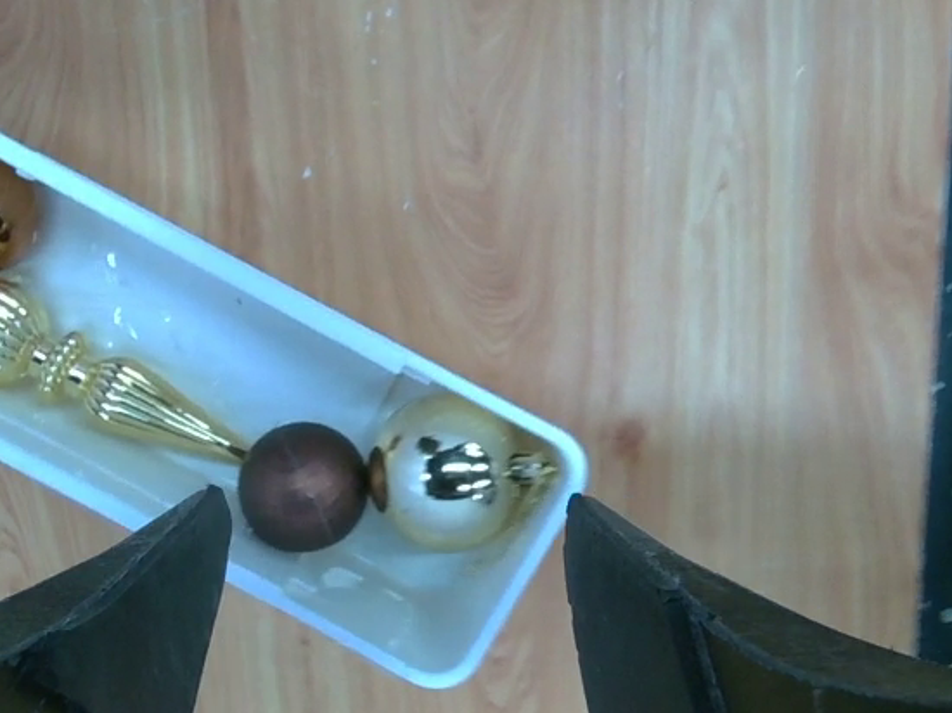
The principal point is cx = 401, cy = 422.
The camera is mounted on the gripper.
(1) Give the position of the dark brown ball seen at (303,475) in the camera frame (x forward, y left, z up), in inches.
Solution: (10.2, 1.3, -0.7)
